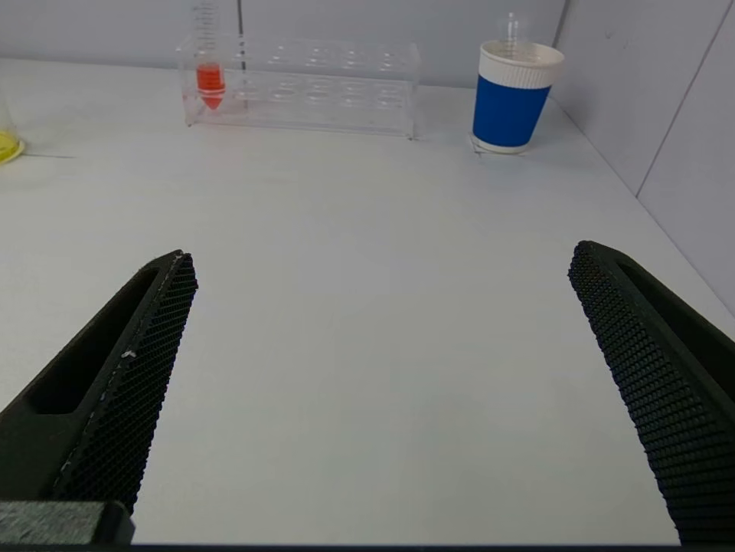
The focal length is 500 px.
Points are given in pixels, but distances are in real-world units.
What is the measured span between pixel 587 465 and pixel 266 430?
155mm

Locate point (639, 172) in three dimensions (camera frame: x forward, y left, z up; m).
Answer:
(0.458, -0.244, 0.093)

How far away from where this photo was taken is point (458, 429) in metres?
0.250

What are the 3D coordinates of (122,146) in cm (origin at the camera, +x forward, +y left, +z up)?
(46.3, 23.3, 12.3)

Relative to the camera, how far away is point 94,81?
0.589 meters

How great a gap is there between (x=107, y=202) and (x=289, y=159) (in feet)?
0.533

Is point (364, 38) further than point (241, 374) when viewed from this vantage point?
Yes

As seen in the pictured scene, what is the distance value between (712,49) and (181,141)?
1.463 ft

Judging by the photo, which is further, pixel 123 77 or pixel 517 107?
pixel 123 77

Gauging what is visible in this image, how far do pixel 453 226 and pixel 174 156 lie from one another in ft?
0.862

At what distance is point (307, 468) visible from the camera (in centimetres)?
22.6

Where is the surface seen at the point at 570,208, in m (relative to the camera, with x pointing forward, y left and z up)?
(0.433, -0.173, 0.057)

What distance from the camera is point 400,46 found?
64.4 cm

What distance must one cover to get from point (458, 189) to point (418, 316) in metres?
0.173

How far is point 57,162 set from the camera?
429mm

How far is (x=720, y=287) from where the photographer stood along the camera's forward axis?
357mm

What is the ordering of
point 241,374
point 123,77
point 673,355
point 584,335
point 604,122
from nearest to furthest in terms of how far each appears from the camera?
point 673,355 < point 241,374 < point 584,335 < point 604,122 < point 123,77

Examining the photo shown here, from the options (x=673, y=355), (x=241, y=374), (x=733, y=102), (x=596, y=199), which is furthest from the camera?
(x=596, y=199)

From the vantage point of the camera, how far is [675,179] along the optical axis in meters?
0.408

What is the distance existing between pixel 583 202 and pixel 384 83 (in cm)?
31.3

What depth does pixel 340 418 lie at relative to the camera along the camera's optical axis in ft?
0.815

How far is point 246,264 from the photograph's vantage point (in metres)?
0.339

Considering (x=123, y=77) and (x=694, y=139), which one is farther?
(x=123, y=77)
